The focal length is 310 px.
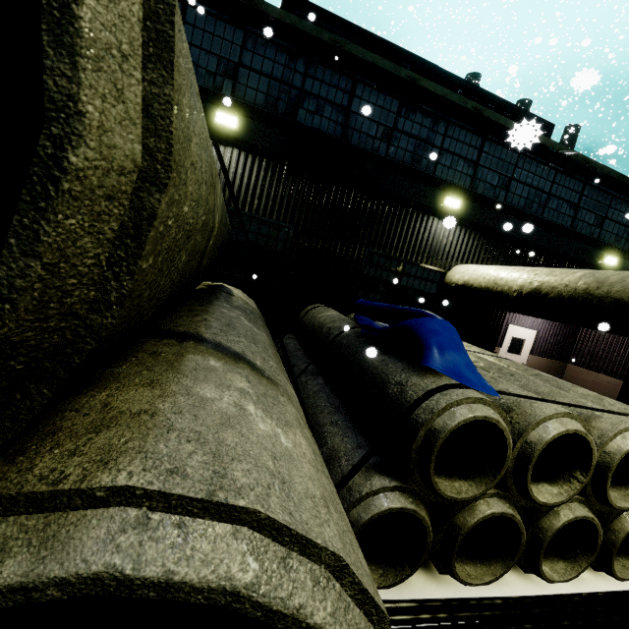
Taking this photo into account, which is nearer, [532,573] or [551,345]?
[532,573]

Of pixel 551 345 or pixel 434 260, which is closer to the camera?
pixel 434 260

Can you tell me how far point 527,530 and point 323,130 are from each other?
8206mm

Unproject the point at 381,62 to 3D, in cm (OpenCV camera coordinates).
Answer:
(157, -589, 734)

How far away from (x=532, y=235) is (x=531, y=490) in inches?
344

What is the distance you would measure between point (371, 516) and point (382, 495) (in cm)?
19

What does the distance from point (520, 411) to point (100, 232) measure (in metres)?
3.79

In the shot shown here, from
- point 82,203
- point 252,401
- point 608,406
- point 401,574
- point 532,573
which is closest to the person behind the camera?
point 82,203

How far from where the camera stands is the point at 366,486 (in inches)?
109

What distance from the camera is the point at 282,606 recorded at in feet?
2.58

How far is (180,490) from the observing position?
80 centimetres

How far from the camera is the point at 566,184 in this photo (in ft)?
31.2

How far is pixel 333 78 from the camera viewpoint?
7.43 metres

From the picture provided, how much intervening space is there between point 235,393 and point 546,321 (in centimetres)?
1484

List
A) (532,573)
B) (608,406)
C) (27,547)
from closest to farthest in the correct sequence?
1. (27,547)
2. (532,573)
3. (608,406)

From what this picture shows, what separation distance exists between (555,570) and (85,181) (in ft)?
17.2

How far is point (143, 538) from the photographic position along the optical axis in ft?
2.40

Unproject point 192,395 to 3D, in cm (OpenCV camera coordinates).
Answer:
(-51, 33, 130)

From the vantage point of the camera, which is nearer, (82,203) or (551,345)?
(82,203)

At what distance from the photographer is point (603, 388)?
12.0 m

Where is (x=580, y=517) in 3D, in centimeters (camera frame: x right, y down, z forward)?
(275, 210, 325)

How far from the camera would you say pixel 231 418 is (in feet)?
4.11

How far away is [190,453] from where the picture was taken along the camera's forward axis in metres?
0.95
